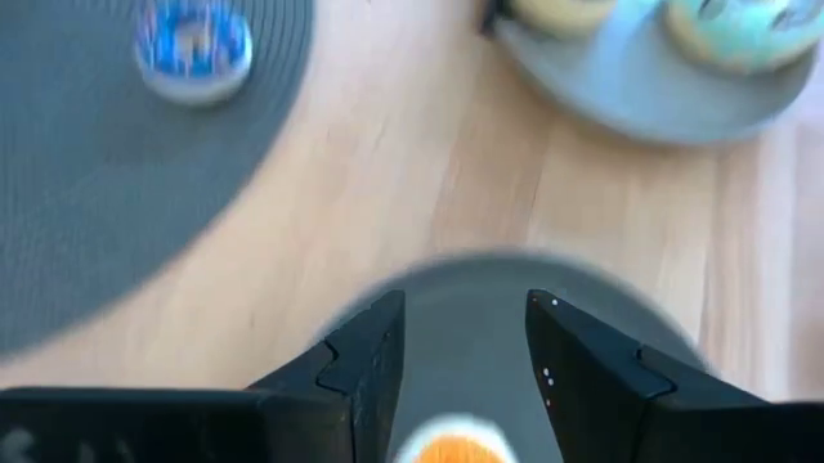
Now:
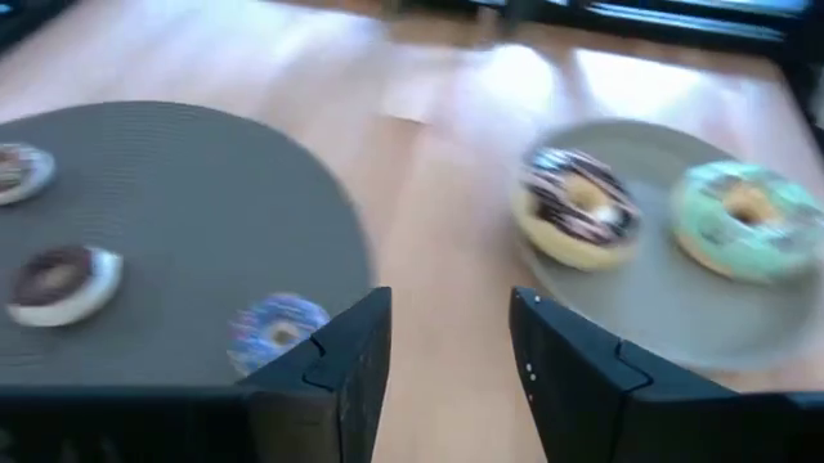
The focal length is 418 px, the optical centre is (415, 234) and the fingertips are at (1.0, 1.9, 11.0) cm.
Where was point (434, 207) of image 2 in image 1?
out of view
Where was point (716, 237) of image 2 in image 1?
[710, 4]
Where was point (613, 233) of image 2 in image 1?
out of view
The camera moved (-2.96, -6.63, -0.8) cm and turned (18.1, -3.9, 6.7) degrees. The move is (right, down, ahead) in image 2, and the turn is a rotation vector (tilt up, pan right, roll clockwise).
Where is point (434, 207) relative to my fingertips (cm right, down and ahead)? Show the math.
Match in image 1: out of view, so can't triangulate
Depth by eye ≈ 31.8 cm
Right of the camera = (x - centre x) × depth / focal length = (434 - 415) × 31.8 / 418 = 1.4 cm
Down from the camera = (y - centre y) × depth / focal length = (207 - 234) × 31.8 / 418 = -2.1 cm
Offset = (right, down, depth) - fingertips = (1.4, -2.1, 31.8) - (1.0, 1.9, 11.0) = (0.4, -4.0, 20.8) cm
If I closed now, would that point be between the fingertips? no
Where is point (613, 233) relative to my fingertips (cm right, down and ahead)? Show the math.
Match in image 1: out of view, so can't triangulate
Depth by eye ≈ 25.1 cm
Right of the camera = (x - centre x) × depth / focal length = (613 - 415) × 25.1 / 418 = 11.9 cm
Down from the camera = (y - centre y) × depth / focal length = (233 - 234) × 25.1 / 418 = -0.1 cm
Offset = (right, down, depth) - fingertips = (11.9, -0.1, 25.1) - (1.0, 1.9, 11.0) = (10.9, -2.0, 14.1) cm
If I closed now, would that point be between the fingertips? no
